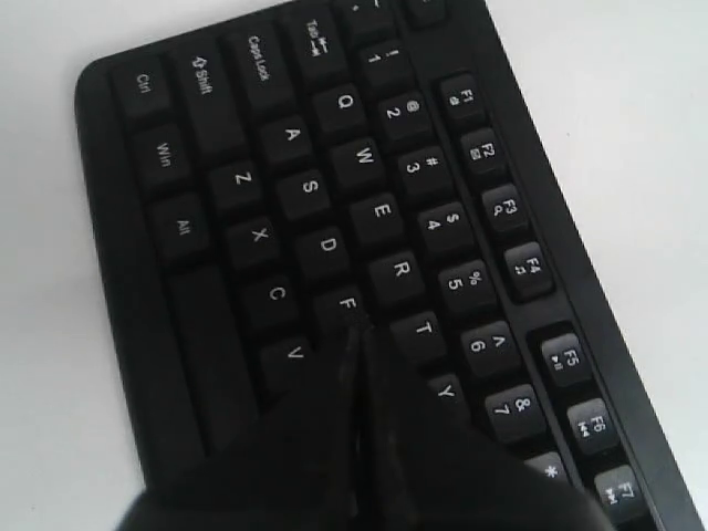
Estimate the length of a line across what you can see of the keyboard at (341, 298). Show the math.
True span ≈ 14.4 cm
Opposite edges: (117, 347), (581, 247)
Span in pixels = √((581 - 117)² + (347 - 247)²) = 475 px
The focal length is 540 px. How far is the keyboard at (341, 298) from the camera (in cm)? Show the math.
Depth = focal length × true span / span in pixels = 540 × 14.4 / 475 = 16.4 cm
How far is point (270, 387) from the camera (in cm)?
15.8
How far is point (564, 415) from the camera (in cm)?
15.5
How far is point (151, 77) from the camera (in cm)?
17.7
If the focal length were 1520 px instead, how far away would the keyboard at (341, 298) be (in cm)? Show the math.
Depth = focal length × true span / span in pixels = 1520 × 14.4 / 475 = 46.1 cm
